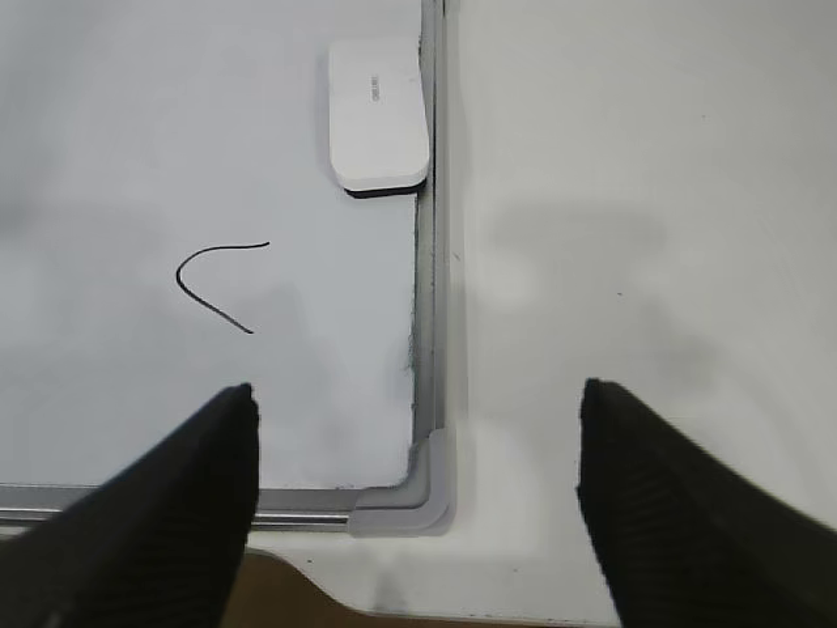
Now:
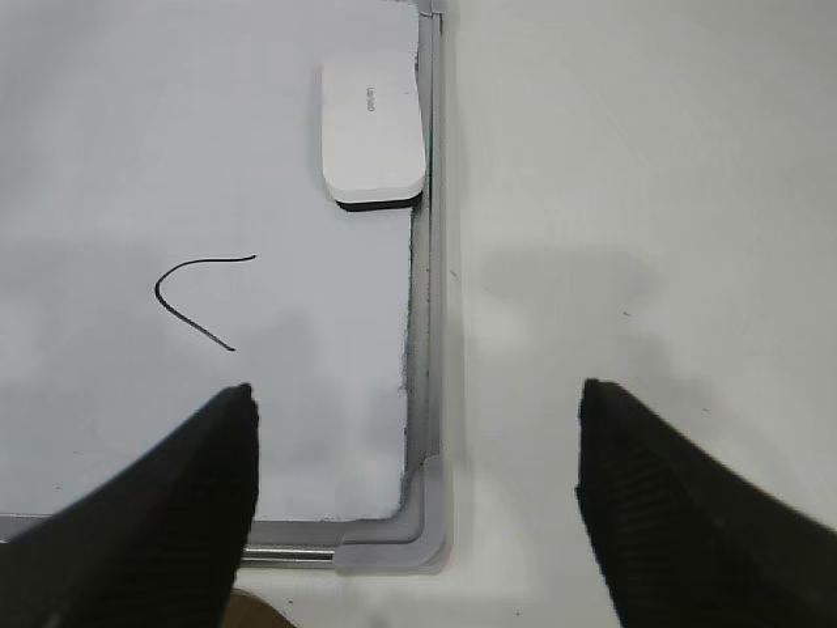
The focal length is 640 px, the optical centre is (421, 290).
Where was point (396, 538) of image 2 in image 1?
[405, 504]
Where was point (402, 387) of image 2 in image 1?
[408, 366]
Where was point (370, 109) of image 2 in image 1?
[375, 98]
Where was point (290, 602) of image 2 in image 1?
[310, 561]
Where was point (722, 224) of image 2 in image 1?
[715, 204]
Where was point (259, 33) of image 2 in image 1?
[266, 20]
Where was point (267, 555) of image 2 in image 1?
[287, 520]
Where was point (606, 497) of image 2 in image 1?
on the gripper
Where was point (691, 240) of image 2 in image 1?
[684, 220]
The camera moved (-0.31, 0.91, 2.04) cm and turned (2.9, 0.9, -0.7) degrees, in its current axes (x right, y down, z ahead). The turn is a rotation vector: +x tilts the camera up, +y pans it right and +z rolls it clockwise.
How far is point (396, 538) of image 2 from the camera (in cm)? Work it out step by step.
In image 1: (405, 504)
Lens distortion: small
Without the rotation = (405, 504) rotated by (-2.9, -0.9, 0.7) degrees = (392, 541)
Parallax in x = 392 - 396 = -4 px, too small to triangulate
Depth by eye ~ 27.6 cm
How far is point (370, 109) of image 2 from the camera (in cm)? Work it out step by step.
In image 1: (375, 98)
Lens distortion: small
Without the rotation = (375, 98) rotated by (-2.9, -0.9, 0.7) degrees = (368, 132)
Parallax in y = 132 - 109 = 23 px
Pixels from centre = 132 - 290 = -158 px
Depth = (focal length * move down - pixels from centre * move ahead) / parallax = (640 * 0.91 - (-158) * 2.04) / 23 = (582.4 - (-322.32)) / 23 = 904.72 / 23 = 39.3 cm
